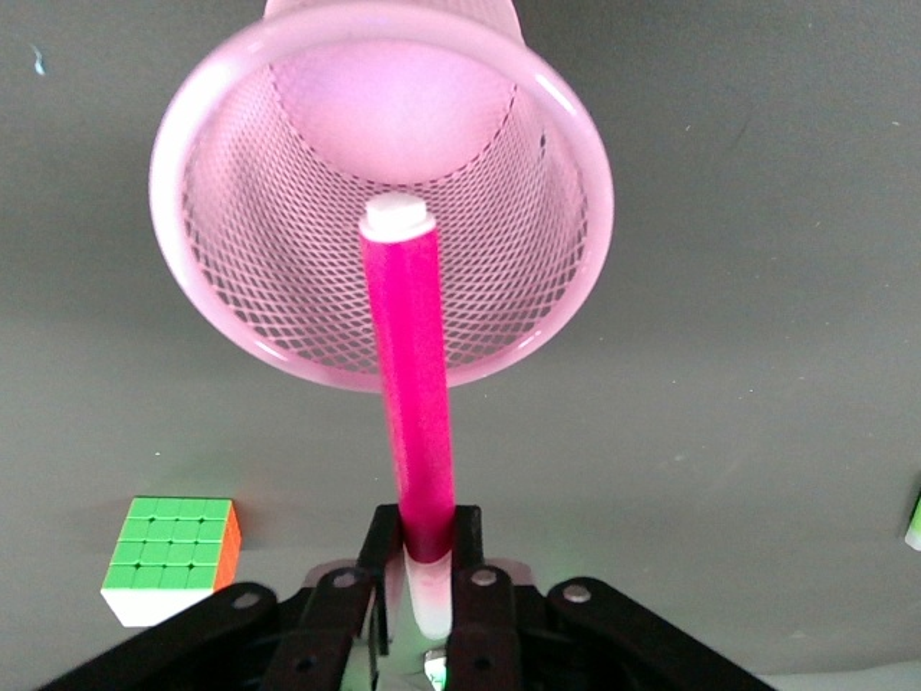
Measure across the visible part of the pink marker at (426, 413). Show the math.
Actual size ≈ 1.4 cm
Edges: (388, 419), (449, 411)
Size in pixels = √((449 - 388)² + (419 - 411)²) = 62 px
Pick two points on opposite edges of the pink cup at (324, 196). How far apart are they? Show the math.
Actual size ≈ 8.4 cm
Edges: (150, 196), (613, 196)
Size in pixels = 613 - 150 = 463 px
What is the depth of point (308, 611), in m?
0.109
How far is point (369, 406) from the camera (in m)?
0.302
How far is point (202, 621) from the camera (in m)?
0.105
